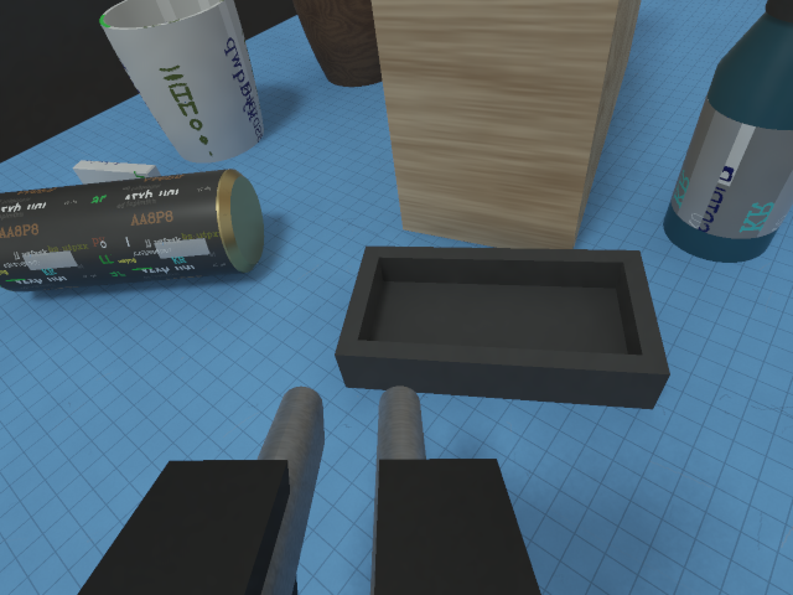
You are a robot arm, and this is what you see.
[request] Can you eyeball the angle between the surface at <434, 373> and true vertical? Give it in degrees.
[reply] Around 0 degrees.
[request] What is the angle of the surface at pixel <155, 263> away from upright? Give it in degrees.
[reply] Around 1 degree.
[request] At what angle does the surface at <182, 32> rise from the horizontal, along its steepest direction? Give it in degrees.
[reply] Around 89 degrees.
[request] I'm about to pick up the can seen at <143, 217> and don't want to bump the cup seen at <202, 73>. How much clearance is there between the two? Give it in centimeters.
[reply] Around 8 centimeters.
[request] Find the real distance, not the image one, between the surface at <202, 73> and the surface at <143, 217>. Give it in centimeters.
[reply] Around 12 centimeters.
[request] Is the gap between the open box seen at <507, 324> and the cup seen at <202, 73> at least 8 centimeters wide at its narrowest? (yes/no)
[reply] Yes.
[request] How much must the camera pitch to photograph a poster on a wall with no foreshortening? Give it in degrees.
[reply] Around 47 degrees.
